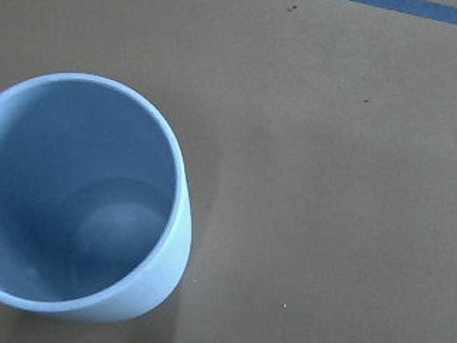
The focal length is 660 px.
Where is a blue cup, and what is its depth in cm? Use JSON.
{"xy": [64, 206], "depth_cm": 30.0}
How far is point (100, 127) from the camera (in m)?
0.253
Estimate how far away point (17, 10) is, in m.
0.351
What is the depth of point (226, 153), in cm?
32.4
